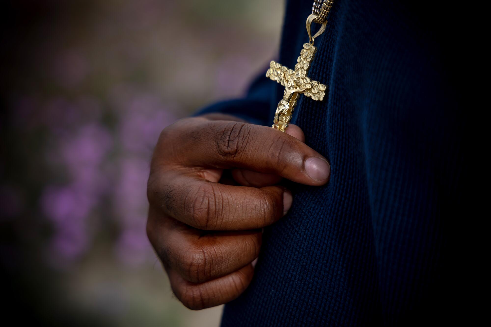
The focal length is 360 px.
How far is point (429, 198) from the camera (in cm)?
12.7
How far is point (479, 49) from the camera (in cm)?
12.0
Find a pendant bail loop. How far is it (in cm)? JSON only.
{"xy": [308, 28], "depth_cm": 16.1}
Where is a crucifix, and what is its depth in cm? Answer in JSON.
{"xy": [296, 80], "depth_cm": 16.5}
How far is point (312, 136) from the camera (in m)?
0.170
